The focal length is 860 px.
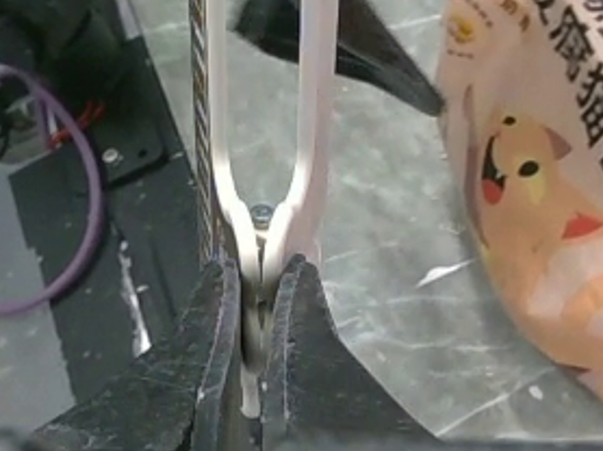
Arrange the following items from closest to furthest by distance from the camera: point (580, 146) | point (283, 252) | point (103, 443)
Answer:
point (103, 443)
point (283, 252)
point (580, 146)

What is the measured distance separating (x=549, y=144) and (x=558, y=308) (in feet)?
0.239

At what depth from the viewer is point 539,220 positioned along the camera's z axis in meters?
0.393

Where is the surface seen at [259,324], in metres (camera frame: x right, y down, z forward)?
(-0.005, 0.013, 0.112)

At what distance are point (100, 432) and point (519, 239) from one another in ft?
1.146

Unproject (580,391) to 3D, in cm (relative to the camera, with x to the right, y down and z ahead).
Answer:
(15.0, 8.9, 46.6)

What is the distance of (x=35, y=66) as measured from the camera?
55.2 centimetres

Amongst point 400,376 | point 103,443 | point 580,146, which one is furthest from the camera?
point 400,376

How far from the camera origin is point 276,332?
0.357 ft

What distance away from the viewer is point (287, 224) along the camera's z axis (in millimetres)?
143

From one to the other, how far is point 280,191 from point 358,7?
0.961 feet

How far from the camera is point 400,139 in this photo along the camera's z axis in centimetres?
55.3

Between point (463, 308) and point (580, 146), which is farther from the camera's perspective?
point (463, 308)

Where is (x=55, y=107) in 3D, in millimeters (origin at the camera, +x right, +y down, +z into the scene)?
(-176, -85, 604)

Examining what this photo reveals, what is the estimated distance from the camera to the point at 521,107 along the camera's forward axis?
39.4cm

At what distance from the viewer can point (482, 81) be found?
42.5 centimetres

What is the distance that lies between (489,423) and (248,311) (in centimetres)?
38.2

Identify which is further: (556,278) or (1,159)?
(1,159)

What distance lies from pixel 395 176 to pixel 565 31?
198 mm

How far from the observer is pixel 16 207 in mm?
603

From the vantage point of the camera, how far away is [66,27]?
1.729ft

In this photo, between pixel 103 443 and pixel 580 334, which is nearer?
pixel 103 443

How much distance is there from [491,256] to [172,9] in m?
0.346
